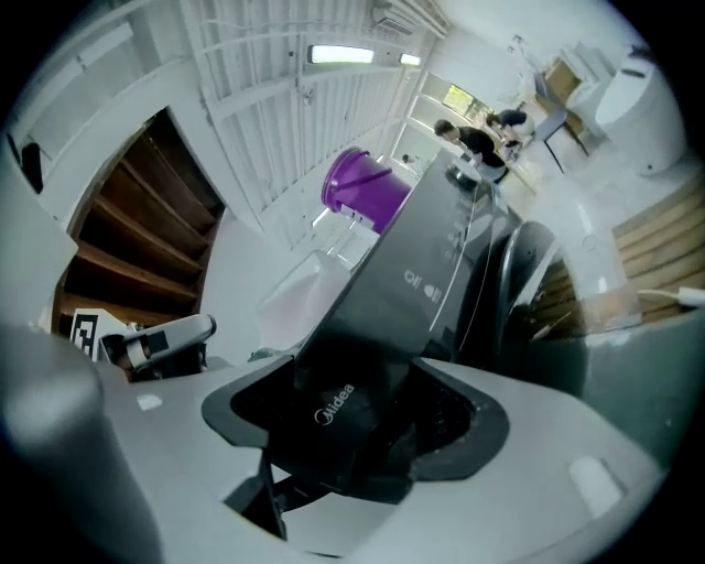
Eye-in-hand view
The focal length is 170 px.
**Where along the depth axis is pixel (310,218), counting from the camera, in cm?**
~395.1 cm.

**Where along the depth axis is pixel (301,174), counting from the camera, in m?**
~2.531 m.

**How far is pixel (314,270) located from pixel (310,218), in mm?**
~4111 mm.

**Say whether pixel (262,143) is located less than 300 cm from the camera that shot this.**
Yep.

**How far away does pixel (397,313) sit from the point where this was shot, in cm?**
~14.1 cm.

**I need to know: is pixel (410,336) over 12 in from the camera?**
Nope.

